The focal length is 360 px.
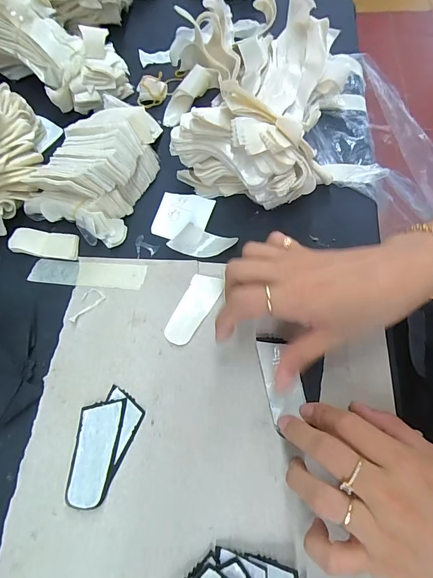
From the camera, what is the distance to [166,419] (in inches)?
10.91

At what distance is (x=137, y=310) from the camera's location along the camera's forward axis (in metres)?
0.32

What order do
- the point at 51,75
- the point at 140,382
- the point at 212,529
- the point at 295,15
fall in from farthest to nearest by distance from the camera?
1. the point at 51,75
2. the point at 295,15
3. the point at 140,382
4. the point at 212,529

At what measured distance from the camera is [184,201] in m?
0.36

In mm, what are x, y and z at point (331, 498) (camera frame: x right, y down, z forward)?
(66, 120, 208)

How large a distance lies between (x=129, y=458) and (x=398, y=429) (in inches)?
7.45

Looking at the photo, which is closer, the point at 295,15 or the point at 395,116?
the point at 295,15

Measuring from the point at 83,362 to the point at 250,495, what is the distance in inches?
6.40

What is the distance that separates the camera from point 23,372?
288mm

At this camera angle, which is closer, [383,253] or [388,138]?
[383,253]

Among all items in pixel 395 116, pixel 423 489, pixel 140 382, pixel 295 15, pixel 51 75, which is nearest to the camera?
pixel 423 489

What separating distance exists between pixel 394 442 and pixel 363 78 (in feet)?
1.39

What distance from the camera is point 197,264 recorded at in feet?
1.07

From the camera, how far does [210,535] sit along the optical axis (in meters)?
0.24

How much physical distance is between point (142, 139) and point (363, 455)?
0.33 m

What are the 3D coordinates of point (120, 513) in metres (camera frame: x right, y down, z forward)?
(-0.066, 0.155, 0.250)

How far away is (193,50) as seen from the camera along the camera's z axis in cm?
39.5

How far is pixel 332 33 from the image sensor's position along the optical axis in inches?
14.14

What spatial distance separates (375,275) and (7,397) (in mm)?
283

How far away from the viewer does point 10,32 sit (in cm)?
40.2

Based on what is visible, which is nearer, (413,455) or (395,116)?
(413,455)

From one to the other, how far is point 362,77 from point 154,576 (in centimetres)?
53.6

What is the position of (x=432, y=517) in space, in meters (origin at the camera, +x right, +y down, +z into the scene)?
(0.116, 0.122, 0.194)
